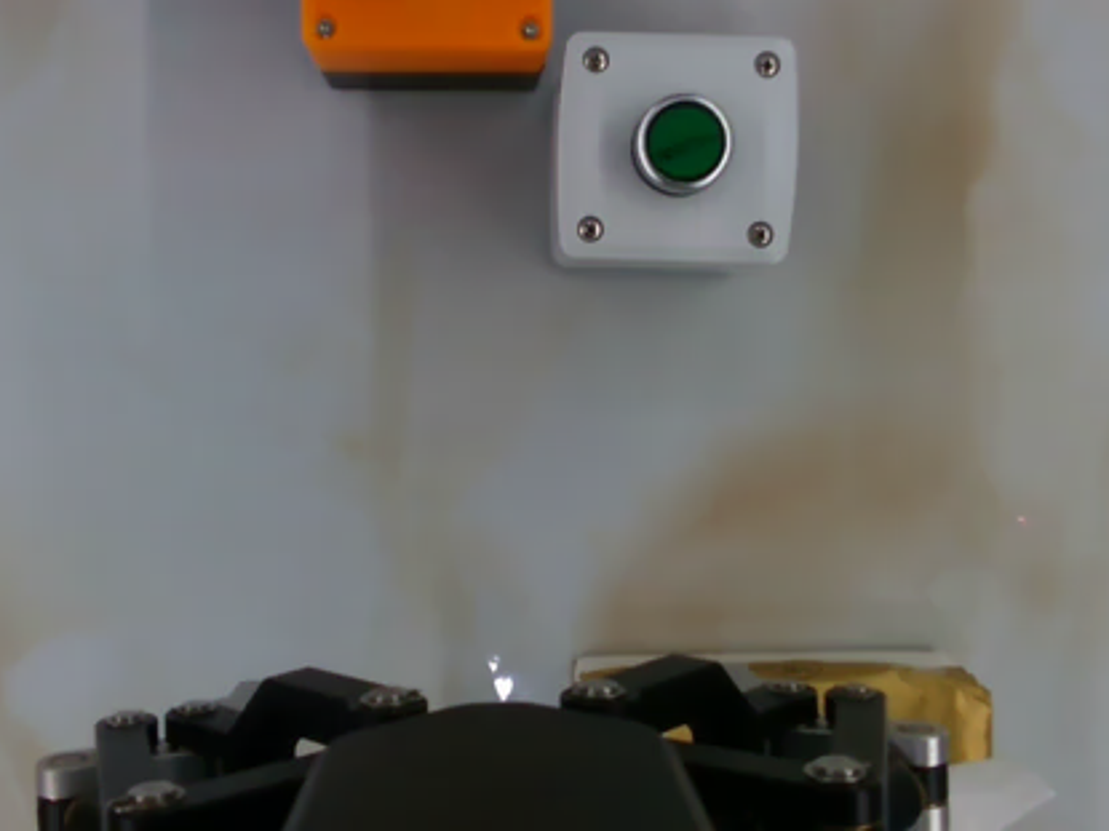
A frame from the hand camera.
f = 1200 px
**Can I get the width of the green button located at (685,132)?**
2.7 cm.

